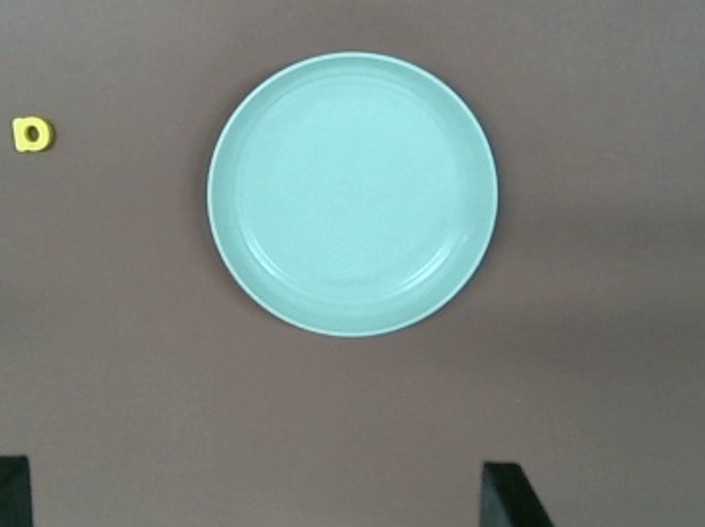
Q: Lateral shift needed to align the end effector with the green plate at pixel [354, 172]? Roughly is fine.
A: Around 4 centimeters right.
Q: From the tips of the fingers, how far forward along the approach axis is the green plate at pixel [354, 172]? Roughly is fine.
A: 38 centimeters more.
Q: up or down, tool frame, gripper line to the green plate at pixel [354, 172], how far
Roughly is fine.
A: Jog 4 centimeters up.
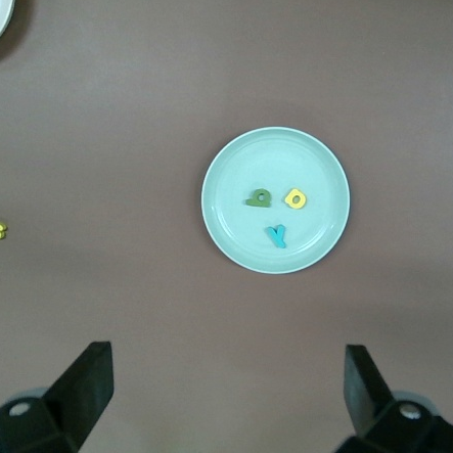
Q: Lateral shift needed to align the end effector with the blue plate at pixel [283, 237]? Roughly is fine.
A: Around 5 centimeters right.
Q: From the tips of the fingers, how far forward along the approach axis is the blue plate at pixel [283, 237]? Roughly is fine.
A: 39 centimeters more.
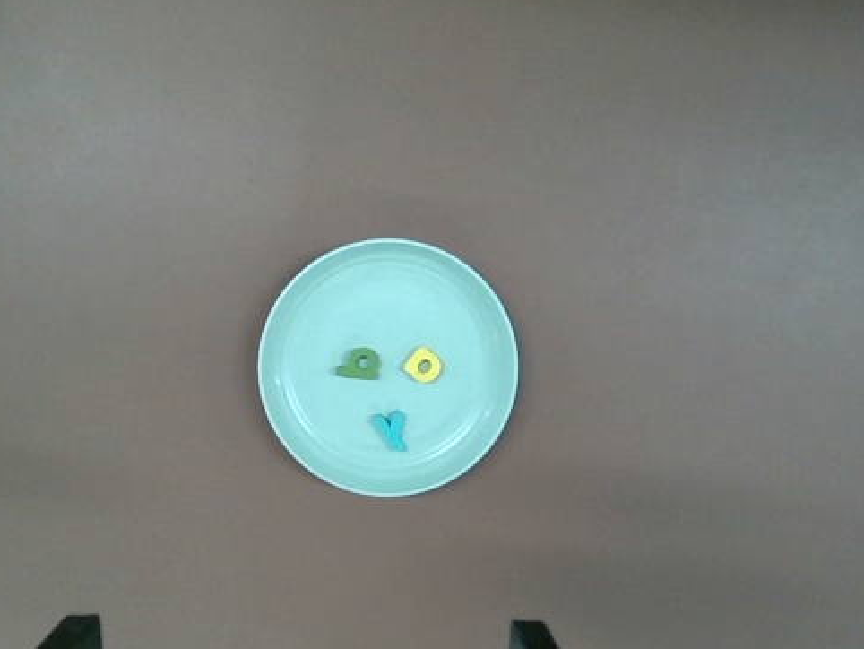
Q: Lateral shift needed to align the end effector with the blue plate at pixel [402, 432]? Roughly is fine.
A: Around 5 centimeters right.
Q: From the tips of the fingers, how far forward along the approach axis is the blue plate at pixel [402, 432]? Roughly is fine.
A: 39 centimeters more.
